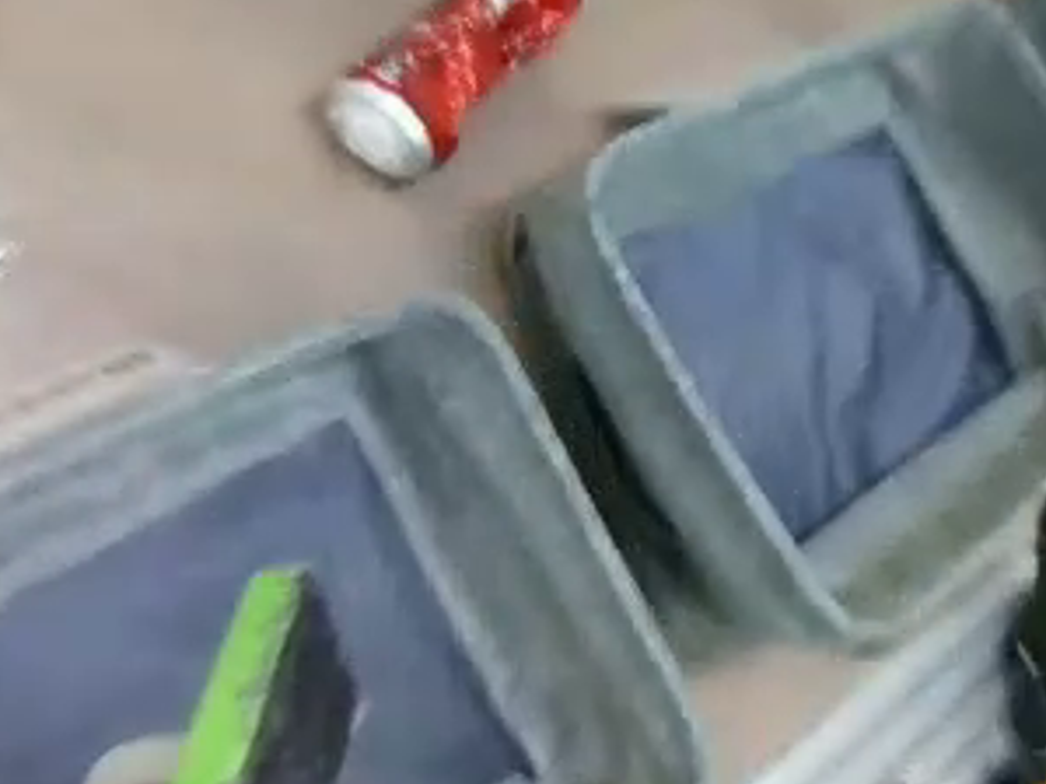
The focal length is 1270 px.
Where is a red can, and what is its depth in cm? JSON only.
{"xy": [397, 110], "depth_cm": 48.3}
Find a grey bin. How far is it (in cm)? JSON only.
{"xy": [33, 617], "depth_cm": 39.5}
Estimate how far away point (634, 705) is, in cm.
45.3
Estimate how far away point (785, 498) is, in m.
0.578
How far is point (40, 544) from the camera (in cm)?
40.1
